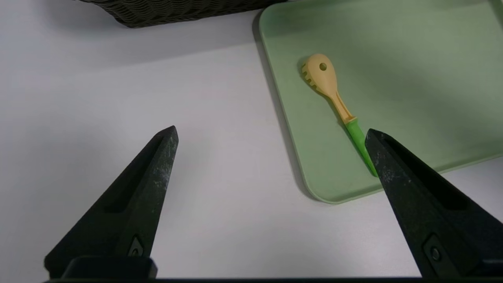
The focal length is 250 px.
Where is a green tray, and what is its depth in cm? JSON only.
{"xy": [413, 50], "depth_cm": 35.7}
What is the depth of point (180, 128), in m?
0.299
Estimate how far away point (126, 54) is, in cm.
31.2
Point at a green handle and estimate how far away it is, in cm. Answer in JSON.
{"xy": [351, 126], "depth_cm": 31.0}
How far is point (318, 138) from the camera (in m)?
0.312
